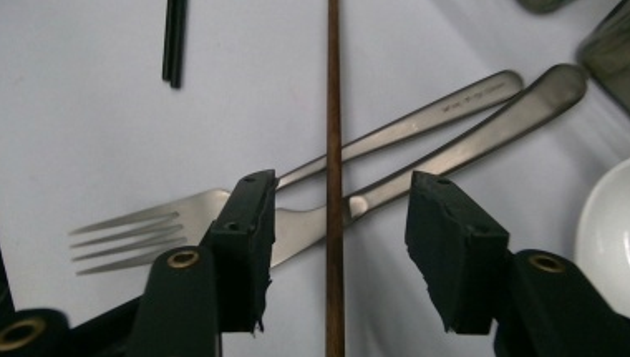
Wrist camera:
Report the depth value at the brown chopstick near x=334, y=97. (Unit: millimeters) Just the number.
161
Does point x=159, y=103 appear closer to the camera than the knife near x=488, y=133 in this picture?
Nope.
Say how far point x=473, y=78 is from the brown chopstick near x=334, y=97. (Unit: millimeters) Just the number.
62
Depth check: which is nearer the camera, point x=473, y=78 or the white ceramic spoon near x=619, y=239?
white ceramic spoon near x=619, y=239
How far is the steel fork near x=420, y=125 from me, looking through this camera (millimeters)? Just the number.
153
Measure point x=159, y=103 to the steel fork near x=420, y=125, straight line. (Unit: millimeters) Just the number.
122
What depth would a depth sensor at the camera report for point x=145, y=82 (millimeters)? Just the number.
176
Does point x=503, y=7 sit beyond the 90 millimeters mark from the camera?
Yep.
